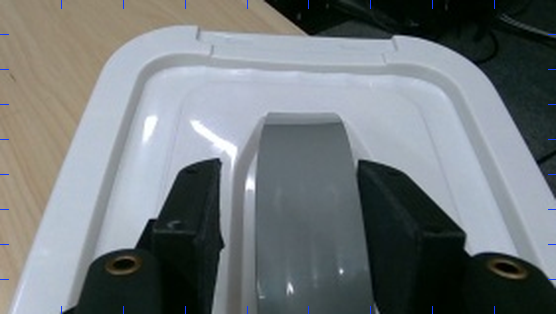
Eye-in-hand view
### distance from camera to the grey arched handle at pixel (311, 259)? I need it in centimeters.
8.3

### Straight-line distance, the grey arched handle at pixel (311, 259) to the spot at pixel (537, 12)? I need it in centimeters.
211.0

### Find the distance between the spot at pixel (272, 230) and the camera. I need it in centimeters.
8.6

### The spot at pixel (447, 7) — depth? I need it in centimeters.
159.4

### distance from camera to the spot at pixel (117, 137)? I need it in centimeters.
15.4

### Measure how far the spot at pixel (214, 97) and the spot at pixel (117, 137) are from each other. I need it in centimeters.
4.5

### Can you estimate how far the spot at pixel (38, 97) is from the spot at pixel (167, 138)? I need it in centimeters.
23.8

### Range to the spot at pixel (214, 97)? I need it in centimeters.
18.1

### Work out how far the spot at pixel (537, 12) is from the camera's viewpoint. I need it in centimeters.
181.9

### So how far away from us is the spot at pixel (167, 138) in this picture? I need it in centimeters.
16.5

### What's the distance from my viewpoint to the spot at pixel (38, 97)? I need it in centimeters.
34.1

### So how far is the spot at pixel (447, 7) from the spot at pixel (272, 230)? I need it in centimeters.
171.7

